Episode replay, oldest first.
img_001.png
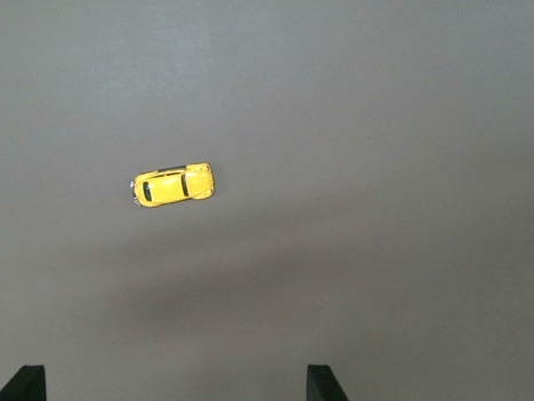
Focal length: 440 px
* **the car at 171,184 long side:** 10.7 cm
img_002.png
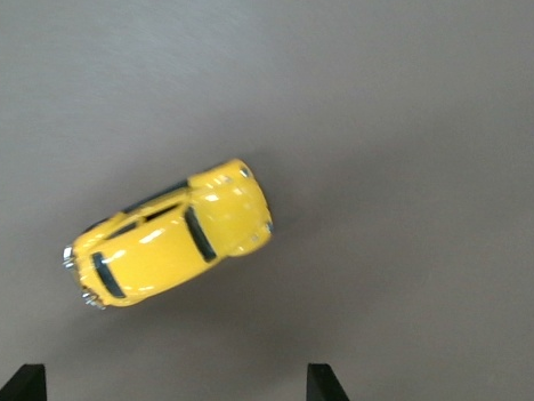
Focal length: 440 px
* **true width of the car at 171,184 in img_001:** 4.4 cm
